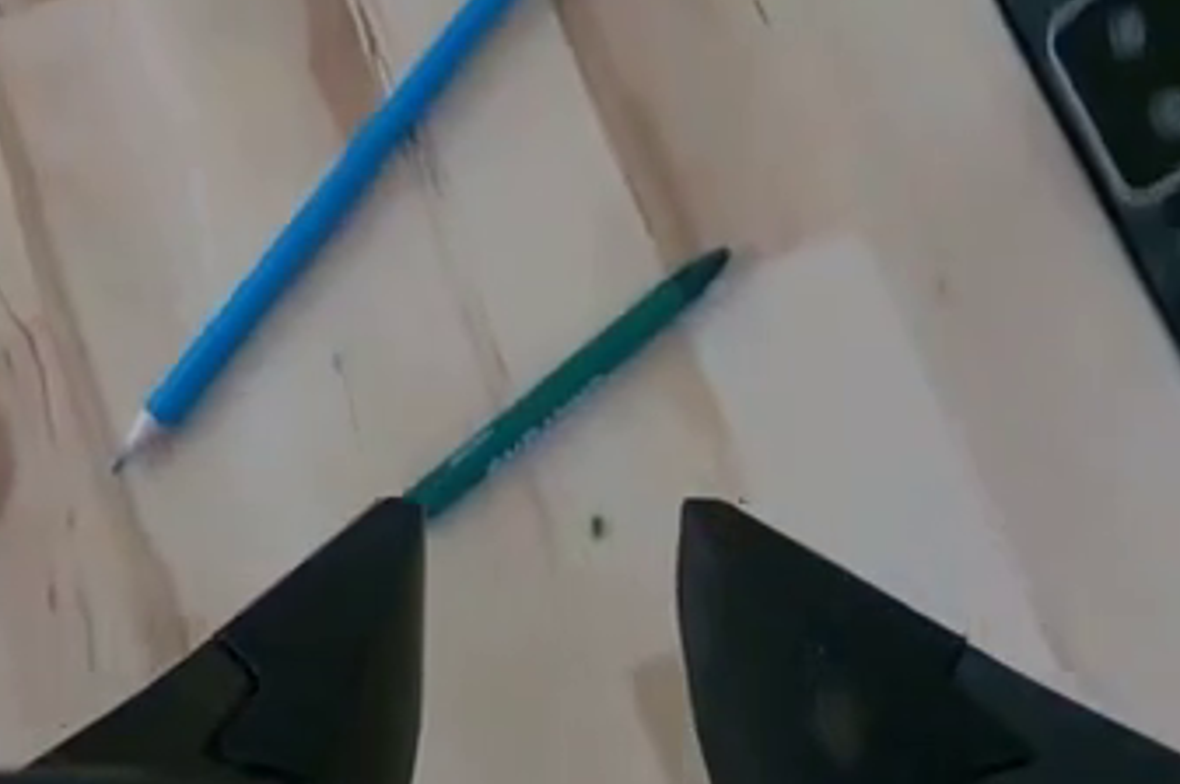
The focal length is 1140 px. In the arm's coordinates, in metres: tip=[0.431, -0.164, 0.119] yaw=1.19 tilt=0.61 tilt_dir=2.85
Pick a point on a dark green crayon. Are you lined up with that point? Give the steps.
Dark green crayon: at (572, 379)
Where the gripper would land if it went straight down: (561, 612)
Error right in the image ~ 0.004 m
Error up in the image ~ 0.048 m
Image right, in the arm's axes = (cos(yaw), sin(yaw)) = (cos(1.19), sin(1.19)) = (0.372, 0.928)
Image up, in the arm's axes = (-sin(yaw), cos(yaw)) = (-0.928, 0.372)
Move = error right * image right + error up * image up = 0.004 * (0.372, 0.928) + 0.048 * (-0.928, 0.372) = (-0.043, 0.022) m
New position = tip + move = (0.431, -0.164) + (-0.043, 0.022) = (0.388, -0.142) m
Distance to move = sqrt((-0.043)**2 + 0.022**2) = 0.048 m
Lined up (within 0.02 m)? 0.048 >= 0.02, so no
